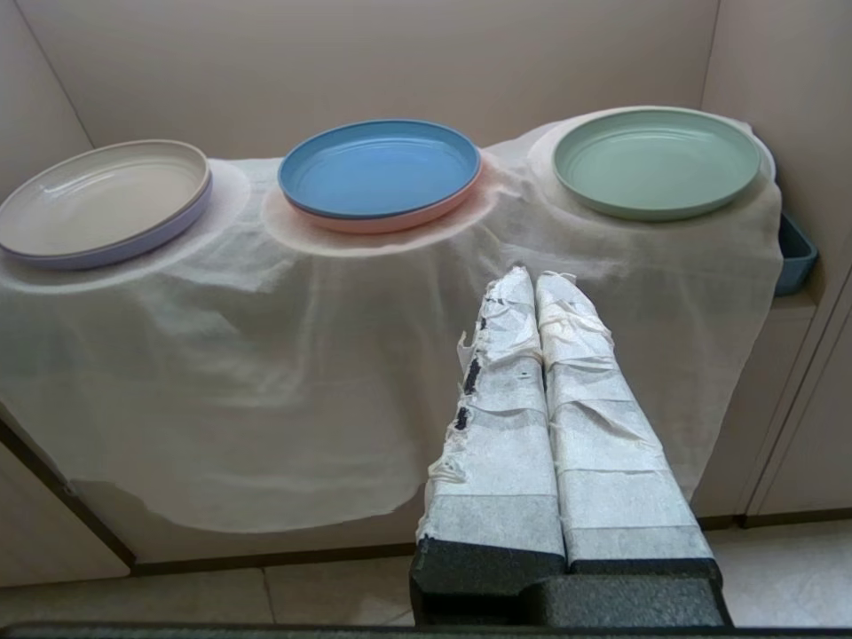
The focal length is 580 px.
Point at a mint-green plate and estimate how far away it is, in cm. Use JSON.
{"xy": [656, 165], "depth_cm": 59.3}
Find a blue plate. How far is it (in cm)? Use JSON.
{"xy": [380, 167], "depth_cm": 60.5}
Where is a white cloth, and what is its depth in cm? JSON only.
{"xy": [222, 371], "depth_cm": 50.0}
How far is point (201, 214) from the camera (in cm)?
56.7
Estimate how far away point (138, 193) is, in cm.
59.5
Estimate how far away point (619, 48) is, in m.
0.727
